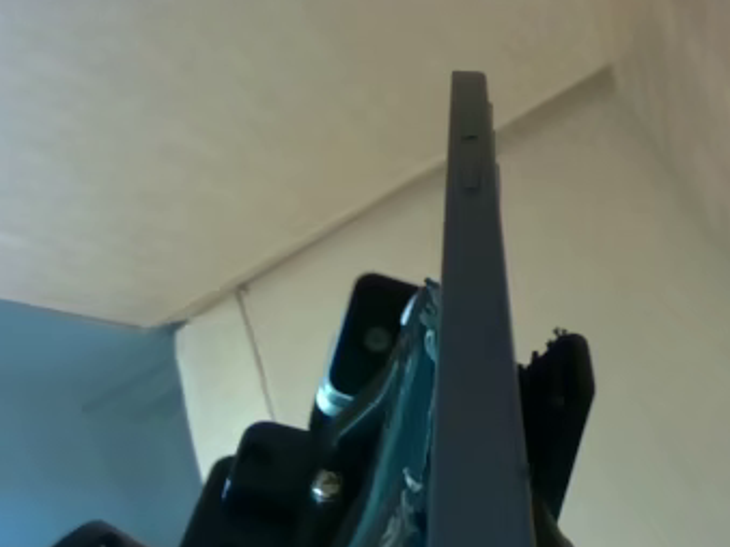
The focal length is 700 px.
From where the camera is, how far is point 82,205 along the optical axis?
0.773m

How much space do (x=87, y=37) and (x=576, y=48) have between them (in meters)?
0.523

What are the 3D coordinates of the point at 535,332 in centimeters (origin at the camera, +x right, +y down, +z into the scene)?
(22.9, 7.9, 91.3)

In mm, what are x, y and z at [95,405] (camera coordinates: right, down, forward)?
(-781, 393, 2248)

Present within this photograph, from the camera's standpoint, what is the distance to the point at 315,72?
0.708 metres

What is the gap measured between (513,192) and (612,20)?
327 millimetres

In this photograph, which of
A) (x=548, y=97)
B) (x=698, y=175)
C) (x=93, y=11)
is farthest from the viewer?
(x=548, y=97)

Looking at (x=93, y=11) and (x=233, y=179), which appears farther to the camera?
(x=233, y=179)

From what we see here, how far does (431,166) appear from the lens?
0.936 metres

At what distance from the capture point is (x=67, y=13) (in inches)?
22.35

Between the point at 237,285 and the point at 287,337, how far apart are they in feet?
0.391

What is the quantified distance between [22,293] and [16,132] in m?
0.272

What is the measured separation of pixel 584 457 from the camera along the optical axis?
84.5cm

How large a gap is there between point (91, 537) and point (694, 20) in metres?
0.479

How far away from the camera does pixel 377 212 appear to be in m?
1.068

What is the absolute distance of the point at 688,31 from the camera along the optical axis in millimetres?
498

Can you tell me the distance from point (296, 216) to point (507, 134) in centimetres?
30.3

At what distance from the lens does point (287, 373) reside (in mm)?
1085

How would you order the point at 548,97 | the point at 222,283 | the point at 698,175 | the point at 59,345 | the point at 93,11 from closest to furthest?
the point at 93,11 < the point at 698,175 < the point at 548,97 < the point at 222,283 < the point at 59,345

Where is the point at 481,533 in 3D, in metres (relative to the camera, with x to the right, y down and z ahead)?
(0.012, 0.026, 0.069)

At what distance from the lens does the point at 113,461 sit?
7.316ft

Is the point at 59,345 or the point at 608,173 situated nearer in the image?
the point at 608,173

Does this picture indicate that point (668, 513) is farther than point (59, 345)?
No
